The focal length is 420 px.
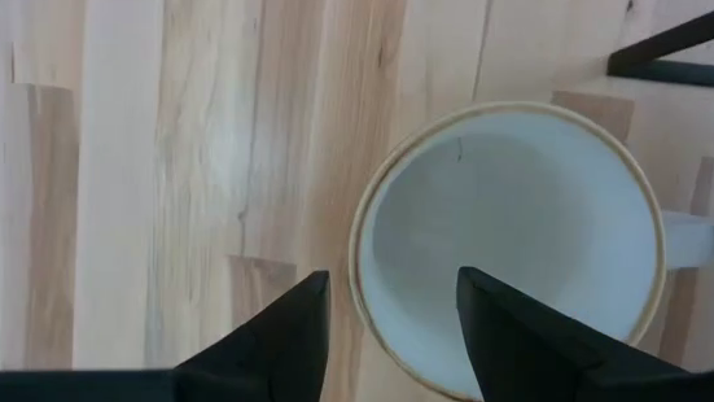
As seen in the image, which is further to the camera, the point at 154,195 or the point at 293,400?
the point at 154,195

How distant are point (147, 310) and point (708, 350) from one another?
1.107 ft

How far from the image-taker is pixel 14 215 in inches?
9.60

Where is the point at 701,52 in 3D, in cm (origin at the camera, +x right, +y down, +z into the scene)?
(18.8, -8.1, 23.2)

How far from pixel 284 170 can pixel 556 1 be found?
175mm

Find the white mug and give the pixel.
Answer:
[511, 241]

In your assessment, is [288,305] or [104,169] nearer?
[288,305]

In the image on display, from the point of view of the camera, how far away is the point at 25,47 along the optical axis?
0.235m

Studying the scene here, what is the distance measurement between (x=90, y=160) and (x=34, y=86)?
0.051 m

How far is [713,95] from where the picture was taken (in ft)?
0.768

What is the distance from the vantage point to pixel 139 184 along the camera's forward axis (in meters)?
0.242

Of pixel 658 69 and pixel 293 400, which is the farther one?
pixel 658 69

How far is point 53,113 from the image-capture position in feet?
0.782

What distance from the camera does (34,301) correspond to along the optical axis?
9.80 inches

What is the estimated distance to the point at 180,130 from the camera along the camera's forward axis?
0.239 m

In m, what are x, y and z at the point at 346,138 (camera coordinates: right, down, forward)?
(-0.006, -0.035, 0.239)

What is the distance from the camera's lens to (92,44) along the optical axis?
0.235 meters

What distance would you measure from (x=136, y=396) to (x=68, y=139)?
0.846ft
